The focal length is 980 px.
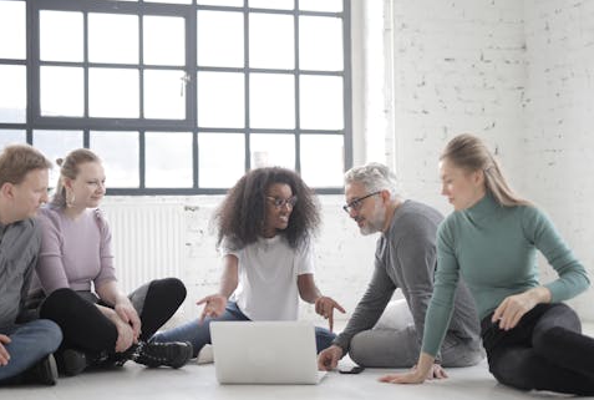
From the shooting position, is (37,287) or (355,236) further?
(355,236)

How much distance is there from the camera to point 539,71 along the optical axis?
707 cm

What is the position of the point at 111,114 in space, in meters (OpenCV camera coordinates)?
(-1.25, -0.58, 6.55)

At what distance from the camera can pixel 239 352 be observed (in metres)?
3.56

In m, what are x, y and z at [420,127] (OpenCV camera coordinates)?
(0.87, -0.51, 6.95)

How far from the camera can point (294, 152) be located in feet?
23.1

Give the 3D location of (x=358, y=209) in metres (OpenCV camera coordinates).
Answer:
(0.25, 0.04, 3.96)

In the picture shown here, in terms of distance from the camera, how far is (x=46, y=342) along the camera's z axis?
3.67 m

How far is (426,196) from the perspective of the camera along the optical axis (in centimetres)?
696

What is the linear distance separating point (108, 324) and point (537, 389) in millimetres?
1696

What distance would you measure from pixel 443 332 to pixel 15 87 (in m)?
3.93

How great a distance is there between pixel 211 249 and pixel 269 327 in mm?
3167

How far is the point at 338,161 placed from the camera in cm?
718

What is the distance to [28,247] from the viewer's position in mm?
3776

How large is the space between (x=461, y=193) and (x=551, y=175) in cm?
366

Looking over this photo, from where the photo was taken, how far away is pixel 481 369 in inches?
159

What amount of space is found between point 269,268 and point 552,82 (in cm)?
344

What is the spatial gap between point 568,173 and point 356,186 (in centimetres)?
325

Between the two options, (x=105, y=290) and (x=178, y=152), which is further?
(x=178, y=152)

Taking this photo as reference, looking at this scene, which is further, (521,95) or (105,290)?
(521,95)

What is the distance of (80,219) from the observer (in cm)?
419
